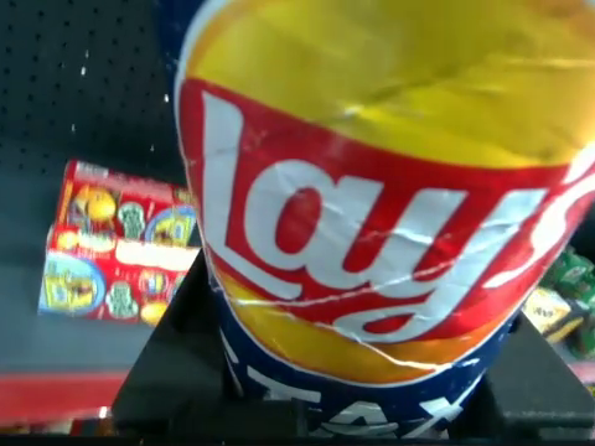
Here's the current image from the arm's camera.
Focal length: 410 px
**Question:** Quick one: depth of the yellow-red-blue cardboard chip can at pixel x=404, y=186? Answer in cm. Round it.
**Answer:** 5

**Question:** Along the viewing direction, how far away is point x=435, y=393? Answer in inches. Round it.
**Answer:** 3

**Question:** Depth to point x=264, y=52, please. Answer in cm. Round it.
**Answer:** 4

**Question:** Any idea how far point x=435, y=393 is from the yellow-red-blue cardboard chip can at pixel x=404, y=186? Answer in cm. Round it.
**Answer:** 4

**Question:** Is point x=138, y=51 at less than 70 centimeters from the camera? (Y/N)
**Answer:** Y

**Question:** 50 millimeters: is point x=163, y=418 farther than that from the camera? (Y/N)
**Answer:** Y

